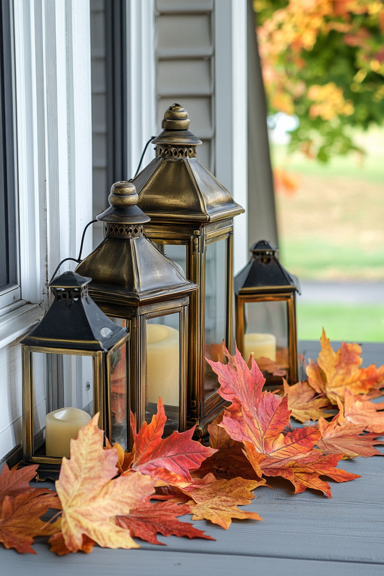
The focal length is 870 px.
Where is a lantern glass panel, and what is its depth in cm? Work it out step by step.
Pixel: (215, 309)
Opposite edges: (208, 395), (220, 239)
Size in the image = √((220 − 208)² + (395 − 239)²) = 156 px
Physical size ≈ 21.1 cm
Distance = focal length × physical size ÷ size in the image = 870 × 21.1 ÷ 156 = 117.7 cm
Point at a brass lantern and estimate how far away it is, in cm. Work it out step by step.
Pixel: (195, 249)
Opposite edges: (174, 104), (204, 431)
Size in the image = √((204 − 174)² + (431 − 104)²) = 328 px
Physical size ≈ 41.8 cm
Distance = focal length × physical size ÷ size in the image = 870 × 41.8 ÷ 328 = 110.9 cm
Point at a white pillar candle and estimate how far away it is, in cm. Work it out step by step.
Pixel: (163, 364)
Opposite edges: (161, 324), (164, 403)
Size in the image = √((164 − 161)² + (403 − 324)²) = 79 px
Physical size ≈ 9.5 cm
Distance = focal length × physical size ÷ size in the image = 870 × 9.5 ÷ 79 = 104.6 cm
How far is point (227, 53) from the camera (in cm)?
156.7
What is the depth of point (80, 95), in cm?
114.0
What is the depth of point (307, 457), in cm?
101.7
